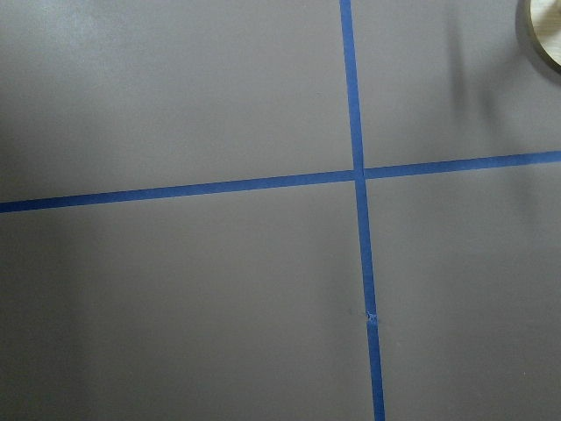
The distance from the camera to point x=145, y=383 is 16 inches.
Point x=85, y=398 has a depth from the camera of 16 inches.
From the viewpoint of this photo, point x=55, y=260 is 16 inches away.
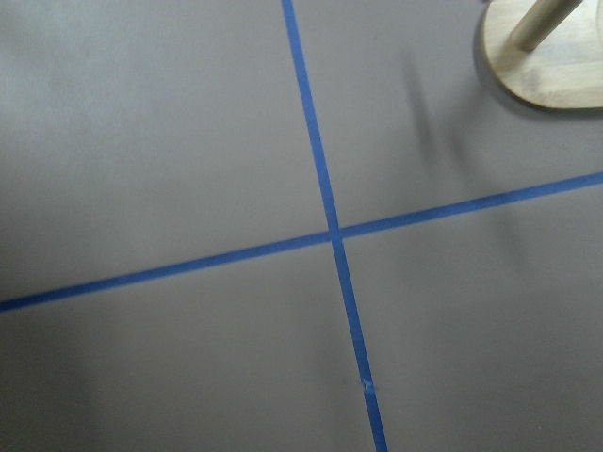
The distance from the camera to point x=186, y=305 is 16 inches.
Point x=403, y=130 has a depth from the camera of 15 inches.
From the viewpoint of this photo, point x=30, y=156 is 16 inches away.
